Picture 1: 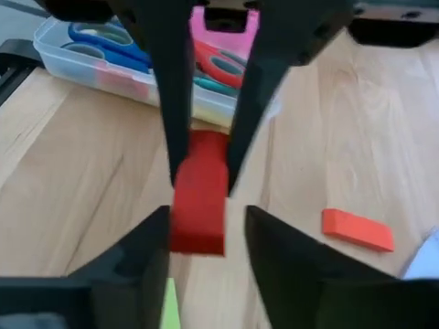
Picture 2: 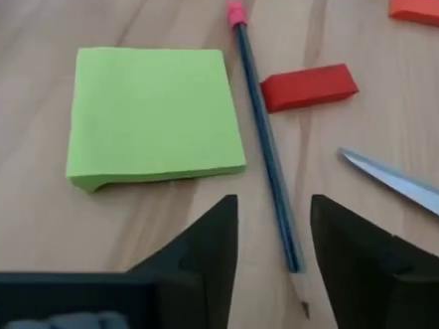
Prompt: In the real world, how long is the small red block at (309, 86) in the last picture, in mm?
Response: 50mm

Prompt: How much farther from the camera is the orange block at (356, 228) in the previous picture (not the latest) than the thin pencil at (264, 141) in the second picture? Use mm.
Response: 57mm

